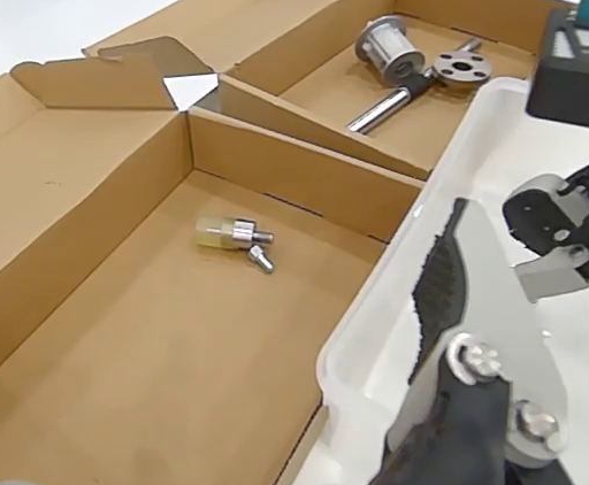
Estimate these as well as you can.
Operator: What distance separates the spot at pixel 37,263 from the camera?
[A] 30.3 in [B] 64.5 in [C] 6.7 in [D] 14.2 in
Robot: [D] 14.2 in
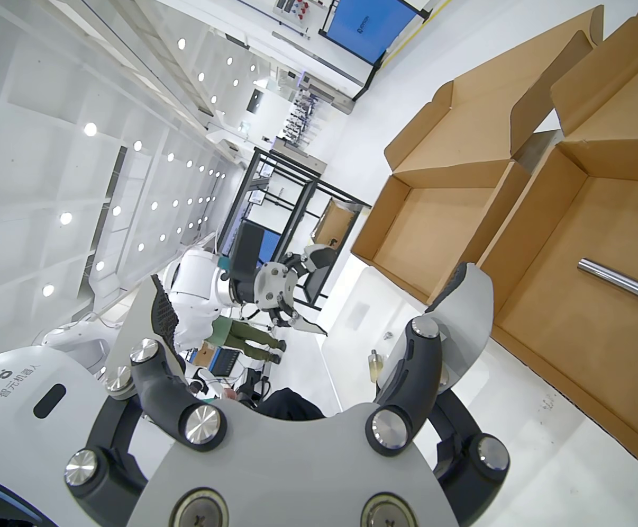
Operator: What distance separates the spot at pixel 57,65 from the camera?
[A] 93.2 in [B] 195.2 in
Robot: [A] 93.2 in
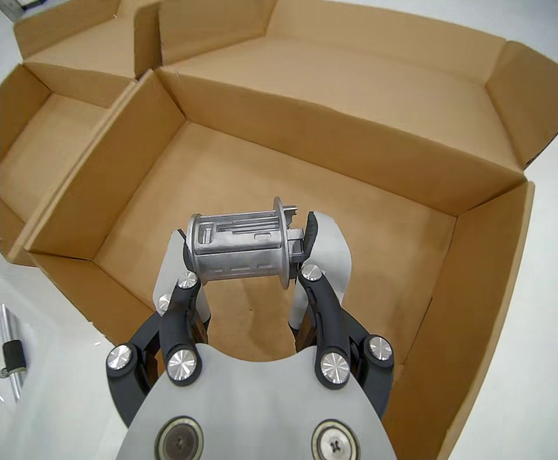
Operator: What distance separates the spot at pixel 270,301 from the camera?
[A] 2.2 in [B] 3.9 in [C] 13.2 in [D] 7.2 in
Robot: [D] 7.2 in
